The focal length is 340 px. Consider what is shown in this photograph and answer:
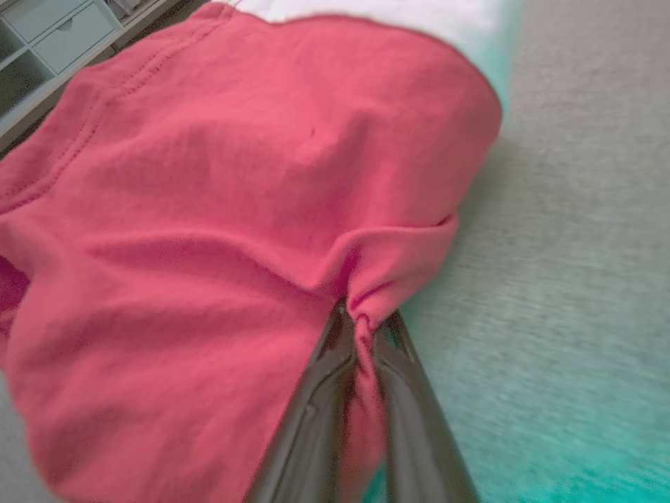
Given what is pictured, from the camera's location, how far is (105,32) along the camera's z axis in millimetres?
1882

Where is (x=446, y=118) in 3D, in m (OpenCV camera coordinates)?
(0.028, -0.033, 0.087)

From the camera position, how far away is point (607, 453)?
0.06 metres

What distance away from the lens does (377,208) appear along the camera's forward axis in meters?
0.09

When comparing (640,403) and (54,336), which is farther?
(54,336)

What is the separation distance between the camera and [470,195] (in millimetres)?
112

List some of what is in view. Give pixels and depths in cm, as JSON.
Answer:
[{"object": "garment", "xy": [192, 196], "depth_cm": 10.9}]

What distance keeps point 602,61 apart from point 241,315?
160 millimetres

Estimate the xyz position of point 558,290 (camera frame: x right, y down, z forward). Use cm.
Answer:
(5.8, 1.0, 8.4)

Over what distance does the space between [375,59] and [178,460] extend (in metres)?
0.11

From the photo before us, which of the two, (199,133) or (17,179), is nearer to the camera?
(199,133)

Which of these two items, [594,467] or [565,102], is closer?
[594,467]

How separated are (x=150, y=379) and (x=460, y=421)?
7.6 centimetres

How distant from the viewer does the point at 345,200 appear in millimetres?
94

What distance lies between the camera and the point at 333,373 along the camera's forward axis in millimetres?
71

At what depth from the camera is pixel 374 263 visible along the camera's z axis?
0.277ft

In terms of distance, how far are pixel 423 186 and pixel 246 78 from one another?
0.08 m

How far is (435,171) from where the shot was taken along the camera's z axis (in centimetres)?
8.7
